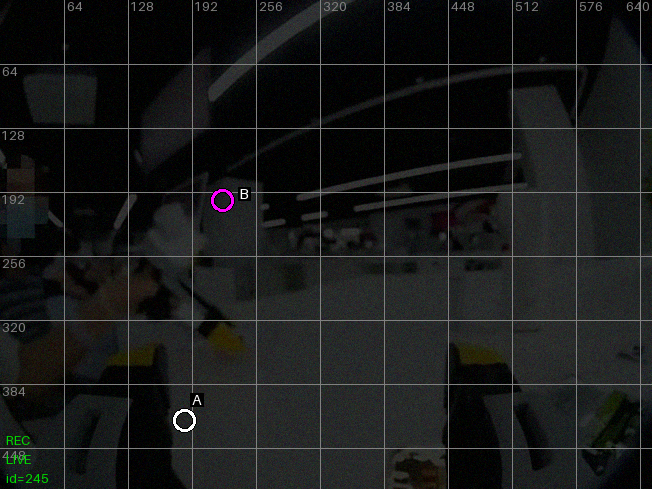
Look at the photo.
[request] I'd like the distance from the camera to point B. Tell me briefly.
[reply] It's roughly 4497 millimeters from the lens.
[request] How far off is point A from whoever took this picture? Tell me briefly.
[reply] It's roughly 140 millimeters from the lens.
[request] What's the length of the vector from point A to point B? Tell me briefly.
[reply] Around 4869 millimeters, point to point.
